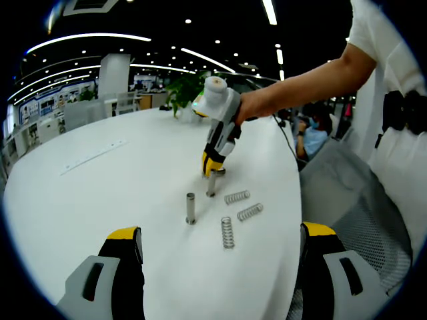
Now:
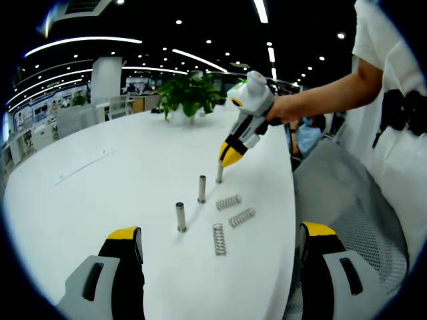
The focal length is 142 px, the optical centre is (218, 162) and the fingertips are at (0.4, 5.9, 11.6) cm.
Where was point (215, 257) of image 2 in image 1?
[222, 250]
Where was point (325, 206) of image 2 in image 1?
[331, 205]
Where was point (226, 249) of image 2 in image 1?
[235, 242]
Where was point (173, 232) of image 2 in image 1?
[182, 224]
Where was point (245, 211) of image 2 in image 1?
[253, 205]
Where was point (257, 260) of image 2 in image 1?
[263, 254]
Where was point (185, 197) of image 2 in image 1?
[194, 189]
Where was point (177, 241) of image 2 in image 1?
[185, 233]
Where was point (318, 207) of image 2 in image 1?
[324, 206]
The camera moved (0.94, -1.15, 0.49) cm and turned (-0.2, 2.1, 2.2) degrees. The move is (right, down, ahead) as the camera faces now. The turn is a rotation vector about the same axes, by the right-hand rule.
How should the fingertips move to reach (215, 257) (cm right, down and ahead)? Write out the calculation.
Match in image 1: (222, 250)
Lens distortion: too large to triangulate
Depth ≈ 17.2 cm
Right of the camera ≈ -0.5 cm
Down from the camera ≈ 13.9 cm
From the fingertips = (right, down, depth) − fingertips = (-0.5, 13.9, 17.2) − (0.4, 5.9, 11.6) = (-0.9, 8.0, 5.6) cm
Between the fingers? no
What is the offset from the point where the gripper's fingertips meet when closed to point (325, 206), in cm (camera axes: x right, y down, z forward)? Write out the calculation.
Match in image 1: (331, 205)
Lens distortion: too large to triangulate
Depth ≈ 23.6 cm
Right of the camera ≈ 23.8 cm
Down from the camera ≈ 9.8 cm
From the fingertips = (right, down, depth) − fingertips = (23.8, 9.8, 23.6) − (0.4, 5.9, 11.6) = (23.4, 3.9, 12.0) cm
Between the fingers? no
